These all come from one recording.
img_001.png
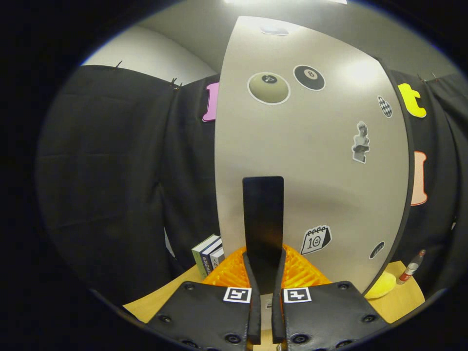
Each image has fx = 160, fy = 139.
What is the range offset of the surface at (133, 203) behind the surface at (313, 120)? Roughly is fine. 654 millimetres
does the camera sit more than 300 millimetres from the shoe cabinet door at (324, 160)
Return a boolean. false
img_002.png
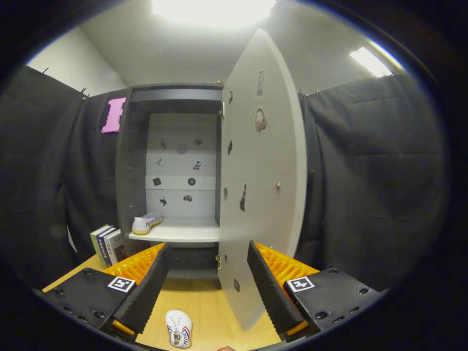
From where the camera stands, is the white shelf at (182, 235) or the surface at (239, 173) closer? the surface at (239, 173)
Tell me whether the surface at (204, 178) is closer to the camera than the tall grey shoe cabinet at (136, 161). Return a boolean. false
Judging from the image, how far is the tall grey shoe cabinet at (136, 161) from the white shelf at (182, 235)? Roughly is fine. 389 millimetres
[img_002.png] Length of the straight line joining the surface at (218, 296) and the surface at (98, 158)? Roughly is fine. 1117 millimetres
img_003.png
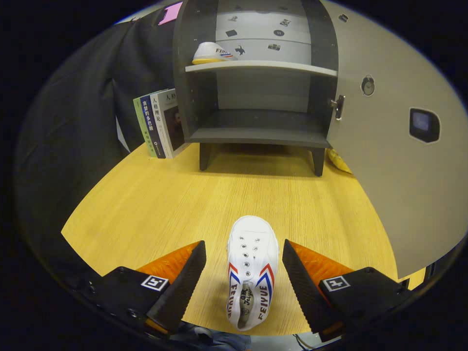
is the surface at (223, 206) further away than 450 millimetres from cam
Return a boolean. false
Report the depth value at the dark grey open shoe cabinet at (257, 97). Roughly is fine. 545 millimetres
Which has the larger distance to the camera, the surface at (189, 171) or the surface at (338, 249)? the surface at (189, 171)
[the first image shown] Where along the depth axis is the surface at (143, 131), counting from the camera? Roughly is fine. 944 millimetres
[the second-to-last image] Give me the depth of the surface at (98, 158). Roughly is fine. 759 millimetres
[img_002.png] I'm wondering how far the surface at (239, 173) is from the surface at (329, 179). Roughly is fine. 966 millimetres
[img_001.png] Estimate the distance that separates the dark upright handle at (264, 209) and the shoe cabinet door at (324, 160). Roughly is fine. 107 millimetres
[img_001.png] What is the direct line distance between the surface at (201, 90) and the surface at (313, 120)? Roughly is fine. 1055 millimetres
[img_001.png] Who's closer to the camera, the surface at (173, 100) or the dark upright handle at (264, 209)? the dark upright handle at (264, 209)
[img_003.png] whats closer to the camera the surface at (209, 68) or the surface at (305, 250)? the surface at (305, 250)
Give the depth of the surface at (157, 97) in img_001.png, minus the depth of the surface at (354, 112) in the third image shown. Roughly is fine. 844 millimetres
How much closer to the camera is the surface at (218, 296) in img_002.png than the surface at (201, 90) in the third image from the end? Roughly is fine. 502 millimetres
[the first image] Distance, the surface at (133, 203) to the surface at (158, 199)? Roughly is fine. 190 millimetres
